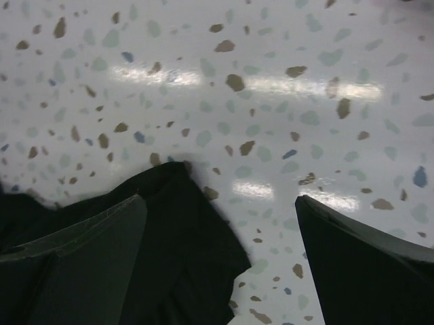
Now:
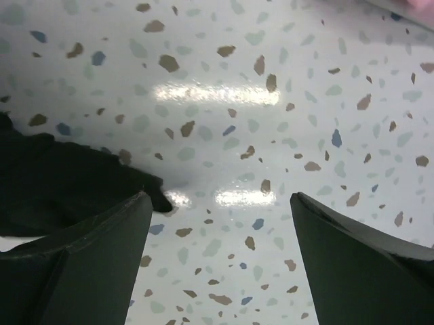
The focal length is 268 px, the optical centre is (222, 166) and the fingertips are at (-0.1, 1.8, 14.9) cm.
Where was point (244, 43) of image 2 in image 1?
[317, 63]
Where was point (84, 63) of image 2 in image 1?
[160, 80]
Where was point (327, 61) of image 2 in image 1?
[420, 85]
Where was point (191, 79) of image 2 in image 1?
[255, 100]
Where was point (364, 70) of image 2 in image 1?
out of view
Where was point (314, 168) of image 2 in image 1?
[384, 207]
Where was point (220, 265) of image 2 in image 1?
[264, 284]
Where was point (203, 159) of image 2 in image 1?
[259, 179]
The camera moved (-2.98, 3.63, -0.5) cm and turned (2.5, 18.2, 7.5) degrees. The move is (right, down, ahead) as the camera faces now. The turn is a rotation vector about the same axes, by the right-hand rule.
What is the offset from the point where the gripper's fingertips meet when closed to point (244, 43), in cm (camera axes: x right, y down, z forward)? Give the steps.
Same point in image 1: (317, 63)
Lens distortion: small
Without the rotation = (317, 63) rotated by (-2.5, -18.2, -7.5) degrees = (215, 76)
Shift in y = 76 - 43 = 33 px
Pixels from centre = 76 - 166 = -90 px
Depth = (focal length · move down - pixels from centre · move ahead) / shift = (268 · 3.63 - (-90) · (-0.5)) / 33 = (972.84 - 45) / 33 = 927.84 / 33 = 28.1 cm
Right of the camera = (x - centre x) · depth / focal length = (244 - 222) · 28.1 / 268 = 2.3 cm
Down from the camera = (y - centre y) · depth / focal length = (43 - 166) · 28.1 / 268 = -12.9 cm
From the fingertips = (right, down, depth) - fingertips = (2.3, -12.9, 28.1) - (-0.1, 1.8, 14.9) = (2.4, -14.7, 13.2) cm
Between the fingers? no
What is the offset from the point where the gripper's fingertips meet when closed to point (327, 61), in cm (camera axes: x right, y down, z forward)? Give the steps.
Same point in image 1: (420, 85)
Lens distortion: small
Without the rotation = (420, 85) rotated by (-2.5, -18.2, -7.5) degrees = (300, 93)
Shift in y = 93 - 61 = 32 px
Pixels from centre = 93 - 166 = -73 px
Depth = (focal length · move down - pixels from centre · move ahead) / shift = (268 · 3.63 - (-73) · (-0.5)) / 32 = (972.84 - 36.5) / 32 = 936.34 / 32 = 29.3 cm
Right of the camera ≈ 11.5 cm
Down from the camera ≈ -11.6 cm
From the fingertips = (right, down, depth) - fingertips = (11.5, -11.6, 29.3) - (-0.1, 1.8, 14.9) = (11.6, -13.4, 14.4) cm
Between the fingers? no
